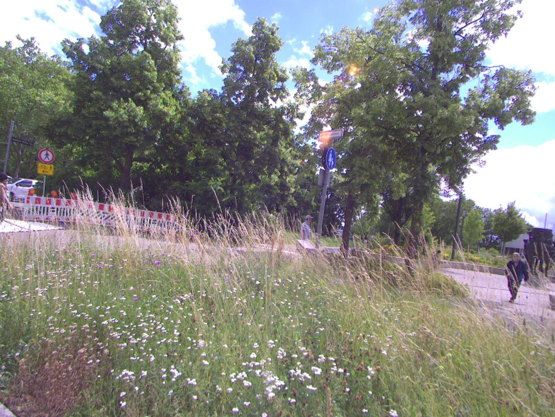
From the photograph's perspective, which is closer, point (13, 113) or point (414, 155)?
point (414, 155)

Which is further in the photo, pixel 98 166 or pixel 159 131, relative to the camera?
pixel 98 166

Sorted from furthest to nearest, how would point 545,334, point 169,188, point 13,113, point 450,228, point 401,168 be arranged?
point 450,228, point 13,113, point 169,188, point 401,168, point 545,334

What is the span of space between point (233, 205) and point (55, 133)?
28.8 ft

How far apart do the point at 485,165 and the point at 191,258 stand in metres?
25.9

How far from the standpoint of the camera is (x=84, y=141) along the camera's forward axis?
19315mm

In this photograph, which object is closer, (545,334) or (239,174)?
(545,334)

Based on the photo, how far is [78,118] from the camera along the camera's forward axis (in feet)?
56.3

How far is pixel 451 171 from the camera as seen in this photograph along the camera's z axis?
12684 mm

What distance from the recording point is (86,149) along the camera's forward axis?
801 inches

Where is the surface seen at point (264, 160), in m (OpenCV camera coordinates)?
(-0.70, -2.45, 18.30)

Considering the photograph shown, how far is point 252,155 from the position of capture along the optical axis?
18763 mm

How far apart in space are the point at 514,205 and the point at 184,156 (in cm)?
3043

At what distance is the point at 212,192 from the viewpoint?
53.9ft

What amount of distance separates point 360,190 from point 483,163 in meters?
15.5

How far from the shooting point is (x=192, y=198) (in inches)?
670

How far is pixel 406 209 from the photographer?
2744cm

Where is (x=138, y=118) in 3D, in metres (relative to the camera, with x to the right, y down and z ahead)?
(-6.14, -3.80, 15.15)

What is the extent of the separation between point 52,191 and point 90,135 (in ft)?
15.6

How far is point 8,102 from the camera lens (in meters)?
32.4

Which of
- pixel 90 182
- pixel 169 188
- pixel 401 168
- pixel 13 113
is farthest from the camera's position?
pixel 13 113

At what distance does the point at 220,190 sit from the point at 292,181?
4828 mm

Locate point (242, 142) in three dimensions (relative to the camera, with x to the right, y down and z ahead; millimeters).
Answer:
(-1815, -3293, 18004)
